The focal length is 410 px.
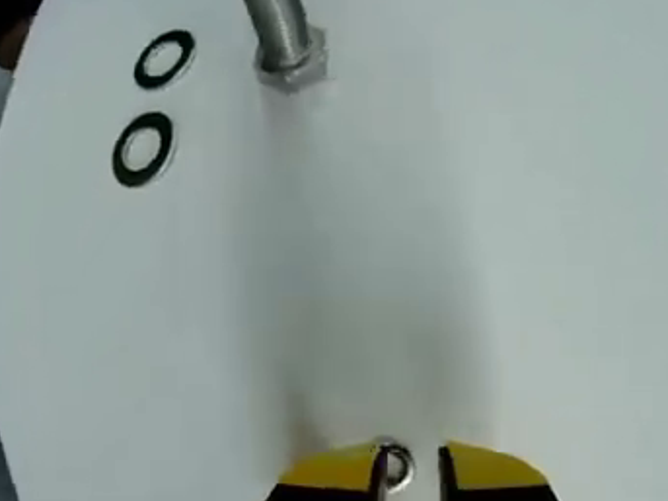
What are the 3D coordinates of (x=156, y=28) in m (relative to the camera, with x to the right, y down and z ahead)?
(-0.105, -0.126, 0.195)

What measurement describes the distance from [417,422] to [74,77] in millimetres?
264

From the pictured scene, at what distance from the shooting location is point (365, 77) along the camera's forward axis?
0.166 meters

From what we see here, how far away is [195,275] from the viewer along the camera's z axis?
0.161 meters

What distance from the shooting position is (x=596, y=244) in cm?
13.8

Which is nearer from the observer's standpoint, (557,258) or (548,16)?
(557,258)

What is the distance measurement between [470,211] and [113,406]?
174mm

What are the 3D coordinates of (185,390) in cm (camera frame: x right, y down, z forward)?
(-6.1, 5.6, 15.3)

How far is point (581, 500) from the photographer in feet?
0.391

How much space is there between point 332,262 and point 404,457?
77 mm

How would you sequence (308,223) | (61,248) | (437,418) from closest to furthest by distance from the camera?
(437,418) → (308,223) → (61,248)

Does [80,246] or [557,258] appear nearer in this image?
[557,258]

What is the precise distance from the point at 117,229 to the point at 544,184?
18.5 cm

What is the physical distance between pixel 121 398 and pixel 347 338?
0.107m

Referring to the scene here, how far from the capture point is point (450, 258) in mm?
146

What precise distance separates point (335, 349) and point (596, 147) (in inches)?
5.39

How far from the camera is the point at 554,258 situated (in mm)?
140

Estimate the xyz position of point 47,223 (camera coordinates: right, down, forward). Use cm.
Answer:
(-15.6, -1.6, 18.2)

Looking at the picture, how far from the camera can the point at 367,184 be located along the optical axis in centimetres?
15.6

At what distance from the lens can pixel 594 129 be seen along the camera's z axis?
0.147 meters

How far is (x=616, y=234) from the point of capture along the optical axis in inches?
5.41

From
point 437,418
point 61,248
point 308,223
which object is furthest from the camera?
point 61,248

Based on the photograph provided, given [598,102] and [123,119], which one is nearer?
[598,102]
